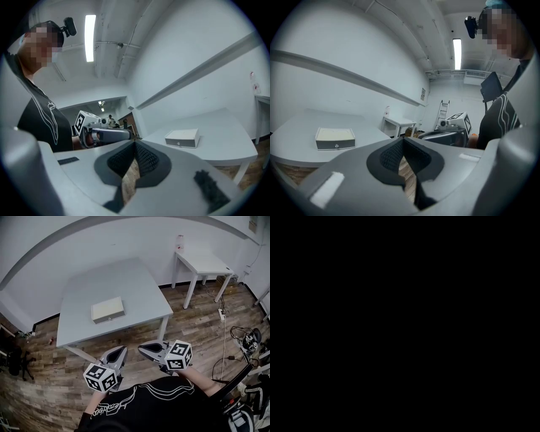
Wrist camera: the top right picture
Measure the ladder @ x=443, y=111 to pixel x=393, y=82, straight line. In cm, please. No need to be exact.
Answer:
265 cm
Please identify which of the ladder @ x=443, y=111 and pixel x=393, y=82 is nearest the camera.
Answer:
pixel x=393, y=82
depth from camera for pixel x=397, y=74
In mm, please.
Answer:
1548 mm
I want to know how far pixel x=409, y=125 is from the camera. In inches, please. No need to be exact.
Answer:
62 in
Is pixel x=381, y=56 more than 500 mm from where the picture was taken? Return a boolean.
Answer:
true
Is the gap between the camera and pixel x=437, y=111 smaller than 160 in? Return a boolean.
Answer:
true
